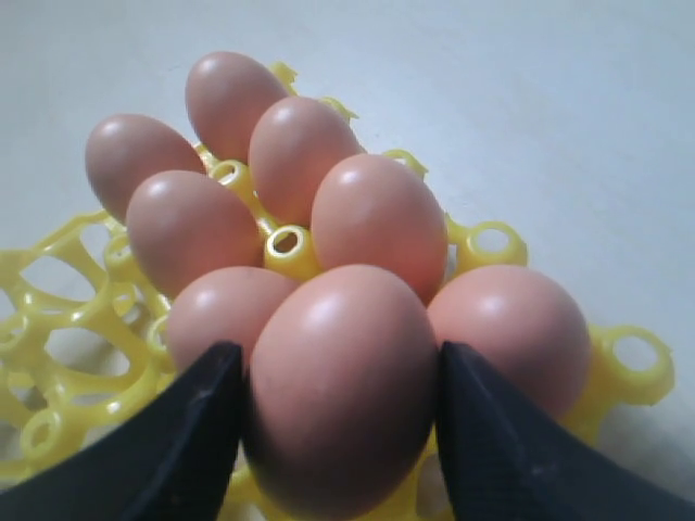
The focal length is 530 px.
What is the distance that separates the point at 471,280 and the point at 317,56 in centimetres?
20.6

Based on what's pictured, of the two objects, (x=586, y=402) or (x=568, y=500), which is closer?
(x=568, y=500)

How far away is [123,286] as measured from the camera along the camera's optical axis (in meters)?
0.219

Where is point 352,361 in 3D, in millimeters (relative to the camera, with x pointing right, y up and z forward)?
(1, -22, 96)

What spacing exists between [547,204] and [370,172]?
0.094m

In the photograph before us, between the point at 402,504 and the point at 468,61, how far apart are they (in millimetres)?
208

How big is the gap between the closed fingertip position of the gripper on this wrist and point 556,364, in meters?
0.049

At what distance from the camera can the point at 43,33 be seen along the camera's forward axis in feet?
1.404

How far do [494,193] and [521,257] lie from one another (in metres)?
0.067

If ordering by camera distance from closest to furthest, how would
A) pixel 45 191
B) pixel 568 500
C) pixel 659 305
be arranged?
1. pixel 568 500
2. pixel 659 305
3. pixel 45 191

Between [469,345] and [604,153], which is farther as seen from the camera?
[604,153]

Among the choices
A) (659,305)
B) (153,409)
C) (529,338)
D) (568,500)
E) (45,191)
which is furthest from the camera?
(45,191)

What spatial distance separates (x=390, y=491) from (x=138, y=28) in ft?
1.231

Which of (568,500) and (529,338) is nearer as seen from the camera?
(568,500)

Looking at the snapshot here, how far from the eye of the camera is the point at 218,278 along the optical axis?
0.150 m

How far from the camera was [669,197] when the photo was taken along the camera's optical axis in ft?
0.648

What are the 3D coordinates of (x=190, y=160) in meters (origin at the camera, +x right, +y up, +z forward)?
(-0.062, 0.031, 0.215)

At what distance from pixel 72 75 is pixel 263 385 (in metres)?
0.361

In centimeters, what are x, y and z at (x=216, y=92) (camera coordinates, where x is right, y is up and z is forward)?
(-5.0, 5.7, 20.9)

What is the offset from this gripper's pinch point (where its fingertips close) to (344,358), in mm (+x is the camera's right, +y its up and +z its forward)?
(0, 10, -24)

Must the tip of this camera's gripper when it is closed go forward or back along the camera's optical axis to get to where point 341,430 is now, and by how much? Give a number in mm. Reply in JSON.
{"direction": "back", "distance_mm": 25}

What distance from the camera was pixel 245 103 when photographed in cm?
20.9

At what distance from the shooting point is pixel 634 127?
21.6 cm

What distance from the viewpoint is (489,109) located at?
0.245m

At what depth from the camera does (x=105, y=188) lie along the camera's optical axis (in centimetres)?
20.6

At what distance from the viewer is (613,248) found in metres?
0.195

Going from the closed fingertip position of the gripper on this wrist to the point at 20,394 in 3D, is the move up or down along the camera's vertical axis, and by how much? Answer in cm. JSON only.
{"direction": "down", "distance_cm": 3.0}
